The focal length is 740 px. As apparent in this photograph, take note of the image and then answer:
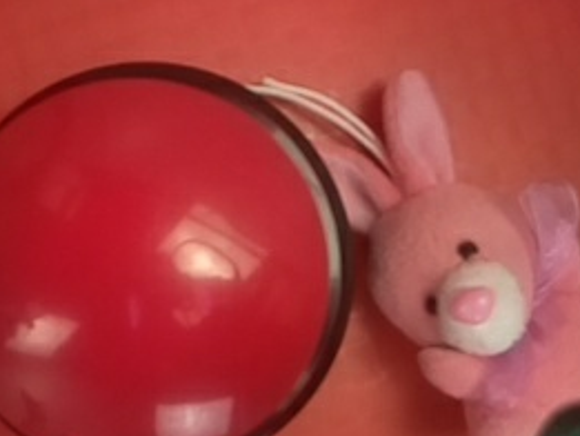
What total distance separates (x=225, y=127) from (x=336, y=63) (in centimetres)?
5.0

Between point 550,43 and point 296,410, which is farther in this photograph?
point 550,43

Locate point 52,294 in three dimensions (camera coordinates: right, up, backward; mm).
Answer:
(-41, -13, -126)

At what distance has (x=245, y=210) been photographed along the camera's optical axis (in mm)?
131

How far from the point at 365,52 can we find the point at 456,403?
0.086 metres

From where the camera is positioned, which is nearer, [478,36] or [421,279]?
[421,279]

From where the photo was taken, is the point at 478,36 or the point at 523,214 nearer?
the point at 523,214

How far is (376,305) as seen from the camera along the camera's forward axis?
17.2 cm

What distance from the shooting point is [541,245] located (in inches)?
5.82

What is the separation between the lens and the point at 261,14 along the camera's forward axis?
0.171m

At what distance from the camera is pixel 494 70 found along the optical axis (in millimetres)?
180

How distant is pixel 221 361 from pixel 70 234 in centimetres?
3.5

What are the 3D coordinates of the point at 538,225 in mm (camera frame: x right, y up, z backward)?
(49, -1, -147)

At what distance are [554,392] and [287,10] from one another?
0.102 metres

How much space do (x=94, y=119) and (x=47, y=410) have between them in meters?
0.053

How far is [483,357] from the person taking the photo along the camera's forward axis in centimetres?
14.6

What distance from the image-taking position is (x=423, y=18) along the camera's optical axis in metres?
0.178

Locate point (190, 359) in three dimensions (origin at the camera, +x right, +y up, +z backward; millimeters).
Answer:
(-18, -25, -128)

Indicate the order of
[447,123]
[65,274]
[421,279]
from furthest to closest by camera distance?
1. [447,123]
2. [421,279]
3. [65,274]

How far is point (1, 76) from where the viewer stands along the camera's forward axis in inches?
6.34

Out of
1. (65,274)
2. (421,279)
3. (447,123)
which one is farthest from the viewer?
(447,123)

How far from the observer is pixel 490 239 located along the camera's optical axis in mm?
146

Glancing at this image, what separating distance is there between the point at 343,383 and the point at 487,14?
0.095 metres
